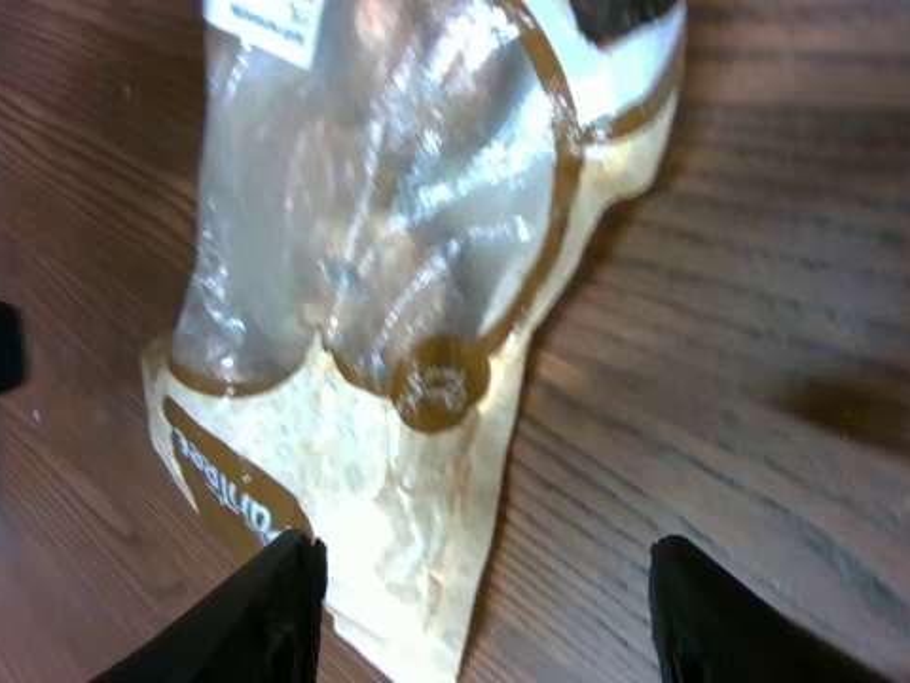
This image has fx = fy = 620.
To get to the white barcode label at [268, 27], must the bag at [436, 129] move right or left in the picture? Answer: left
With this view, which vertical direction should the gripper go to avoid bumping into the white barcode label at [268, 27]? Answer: down
